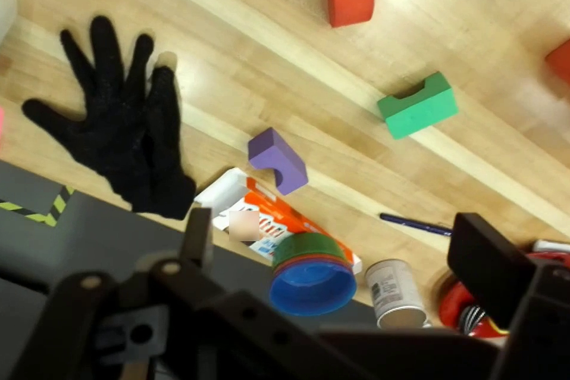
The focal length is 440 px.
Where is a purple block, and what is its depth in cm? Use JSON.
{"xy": [272, 155], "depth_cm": 51.6}
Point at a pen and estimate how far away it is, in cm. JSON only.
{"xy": [436, 229], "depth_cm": 66.3}
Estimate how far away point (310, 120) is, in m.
0.531
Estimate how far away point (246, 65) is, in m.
0.480
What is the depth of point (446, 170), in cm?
59.0
